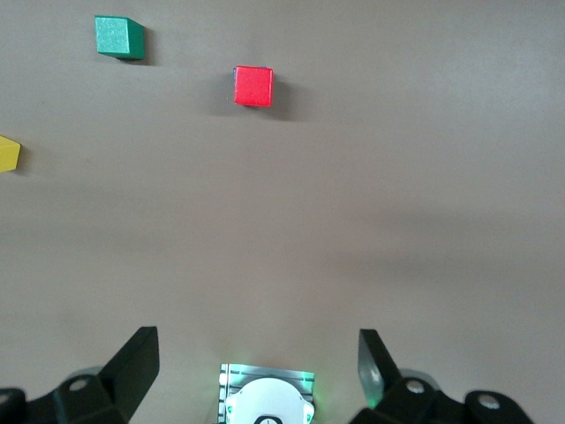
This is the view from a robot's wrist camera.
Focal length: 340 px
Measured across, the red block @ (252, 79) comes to 5 centimetres.
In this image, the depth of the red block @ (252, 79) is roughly 46 centimetres.
